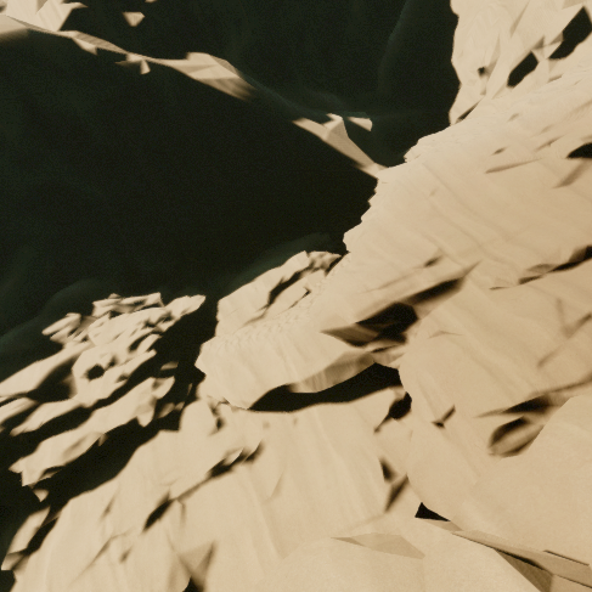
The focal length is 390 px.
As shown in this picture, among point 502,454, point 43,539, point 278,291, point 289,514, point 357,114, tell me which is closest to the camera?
point 502,454

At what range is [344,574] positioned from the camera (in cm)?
390

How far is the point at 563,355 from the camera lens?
822cm

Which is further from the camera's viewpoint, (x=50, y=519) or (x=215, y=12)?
(x=215, y=12)

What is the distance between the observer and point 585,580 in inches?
134

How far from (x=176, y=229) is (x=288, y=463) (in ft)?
37.5

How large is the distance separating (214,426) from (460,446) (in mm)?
6089

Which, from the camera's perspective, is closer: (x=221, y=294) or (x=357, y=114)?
(x=221, y=294)

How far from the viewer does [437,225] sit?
11110 millimetres

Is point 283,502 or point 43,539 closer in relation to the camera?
point 283,502

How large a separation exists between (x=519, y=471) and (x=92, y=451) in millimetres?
10175

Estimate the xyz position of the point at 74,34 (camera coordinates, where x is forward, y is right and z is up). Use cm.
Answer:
(1586, -952, 1127)

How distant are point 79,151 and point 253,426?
534 inches

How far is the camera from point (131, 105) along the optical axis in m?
15.8

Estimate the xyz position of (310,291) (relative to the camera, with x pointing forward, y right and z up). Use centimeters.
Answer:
(1392, 52, 23)

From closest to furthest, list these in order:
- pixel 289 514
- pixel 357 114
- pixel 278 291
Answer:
pixel 289 514
pixel 278 291
pixel 357 114

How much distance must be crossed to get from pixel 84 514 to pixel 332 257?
10688 mm

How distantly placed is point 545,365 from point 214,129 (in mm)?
15211

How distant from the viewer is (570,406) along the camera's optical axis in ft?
18.3

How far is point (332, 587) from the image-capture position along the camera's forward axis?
3.83m

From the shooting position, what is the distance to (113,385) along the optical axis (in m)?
11.6

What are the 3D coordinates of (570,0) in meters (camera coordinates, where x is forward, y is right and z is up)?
(14.60, 10.98, 11.83)

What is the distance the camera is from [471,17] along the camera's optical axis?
17605 millimetres
